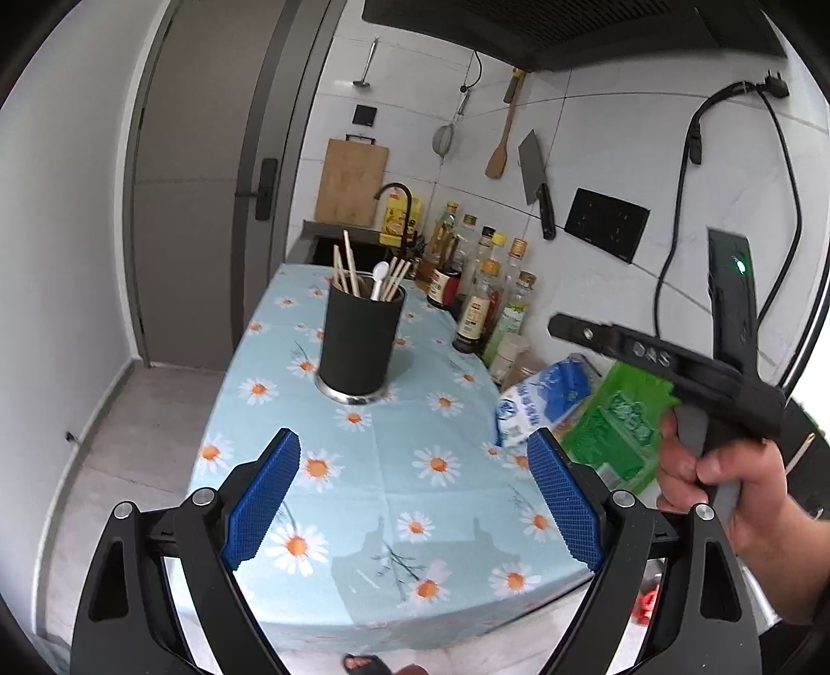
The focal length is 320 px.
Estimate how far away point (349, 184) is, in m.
1.212
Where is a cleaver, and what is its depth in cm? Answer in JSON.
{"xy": [534, 179], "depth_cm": 59.7}
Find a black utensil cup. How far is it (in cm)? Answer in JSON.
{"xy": [361, 326], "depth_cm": 40.9}
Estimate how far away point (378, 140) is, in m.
1.143
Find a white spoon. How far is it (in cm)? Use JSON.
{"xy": [382, 272], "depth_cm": 44.6}
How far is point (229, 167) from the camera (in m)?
1.066
